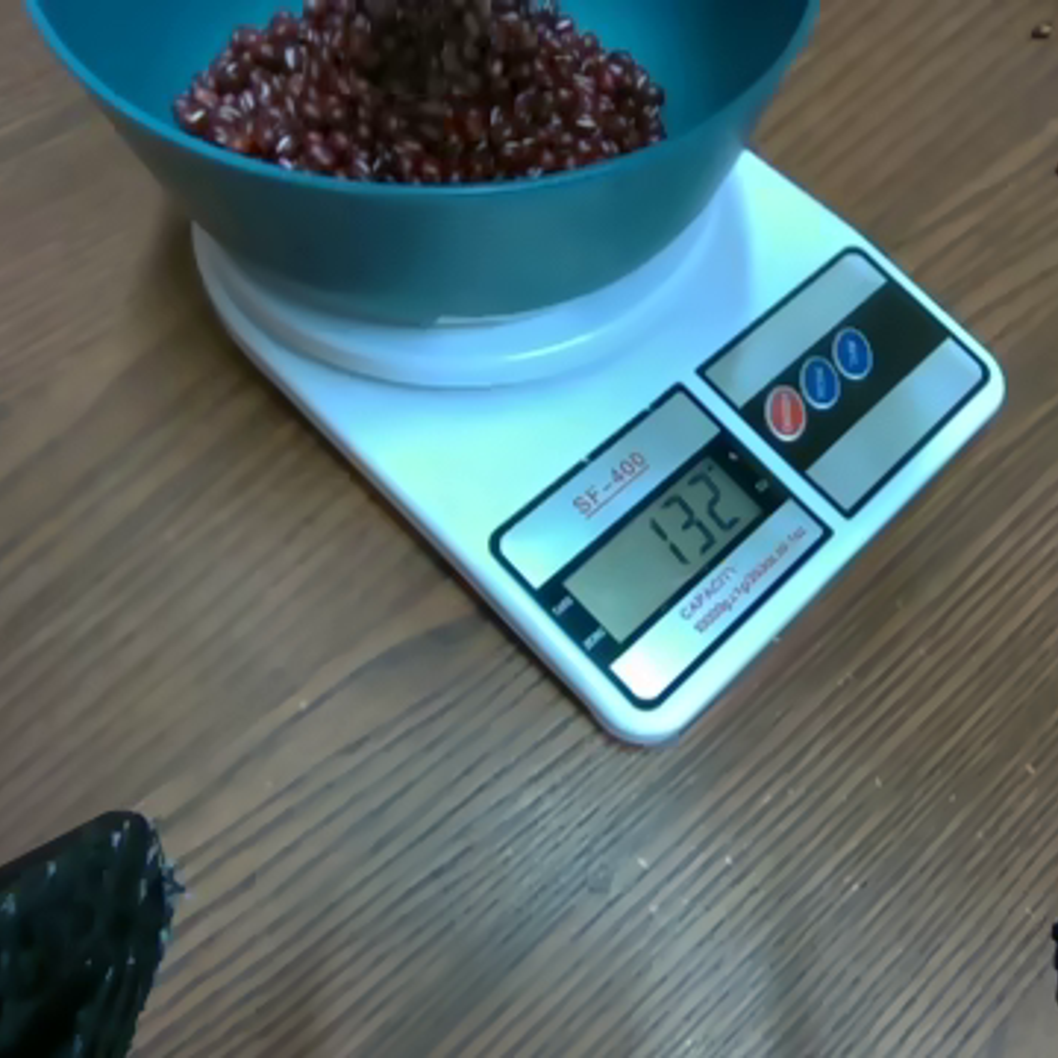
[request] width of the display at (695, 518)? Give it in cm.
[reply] approx. 2.1 cm
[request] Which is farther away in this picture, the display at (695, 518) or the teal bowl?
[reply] the display
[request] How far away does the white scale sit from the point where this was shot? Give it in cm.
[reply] approx. 24.0 cm
